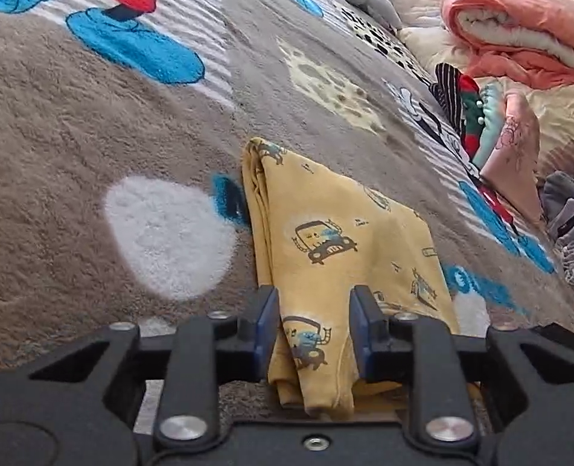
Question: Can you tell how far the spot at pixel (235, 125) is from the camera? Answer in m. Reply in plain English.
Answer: Maybe 0.304 m.

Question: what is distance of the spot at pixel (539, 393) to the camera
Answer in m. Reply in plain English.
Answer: 0.065 m or so.

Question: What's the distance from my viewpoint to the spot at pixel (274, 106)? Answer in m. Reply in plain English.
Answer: 0.363 m from the camera.

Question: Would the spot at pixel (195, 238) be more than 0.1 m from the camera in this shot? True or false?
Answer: True

